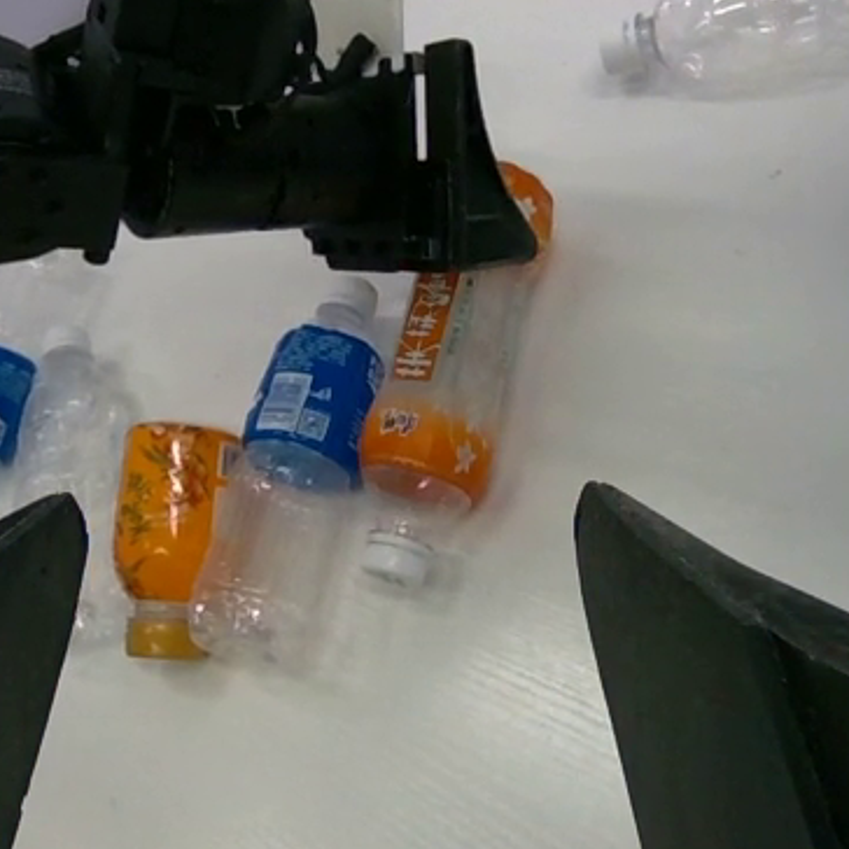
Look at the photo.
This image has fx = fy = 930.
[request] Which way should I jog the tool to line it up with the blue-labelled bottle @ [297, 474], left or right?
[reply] left
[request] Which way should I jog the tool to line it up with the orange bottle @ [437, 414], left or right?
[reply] right
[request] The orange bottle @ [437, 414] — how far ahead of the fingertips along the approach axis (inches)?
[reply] 7.0
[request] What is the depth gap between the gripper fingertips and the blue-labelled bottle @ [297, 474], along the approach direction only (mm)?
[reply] 180
